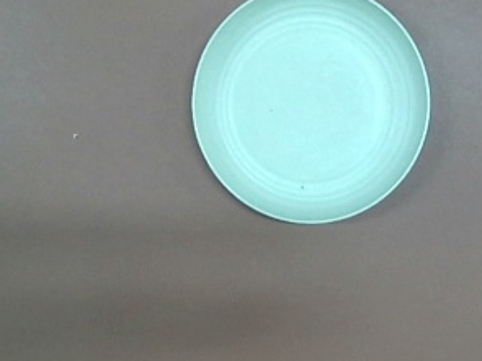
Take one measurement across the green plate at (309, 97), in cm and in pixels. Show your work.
Real size ≈ 22.5 cm
Opposite edges: (193, 102), (428, 102)
Size in the image = 428 − 193 = 235 px
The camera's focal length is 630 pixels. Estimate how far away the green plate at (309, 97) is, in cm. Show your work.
Distance = focal length × real size / size in the image = 630 × 22.5 / 235 = 60.3 cm
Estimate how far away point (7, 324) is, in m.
0.655
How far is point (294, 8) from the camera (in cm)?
60.0
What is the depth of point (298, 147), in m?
0.621
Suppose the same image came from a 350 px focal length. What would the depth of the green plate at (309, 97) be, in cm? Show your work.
Distance = focal length × real size / size in the image = 350 × 22.5 / 235 = 33.5 cm
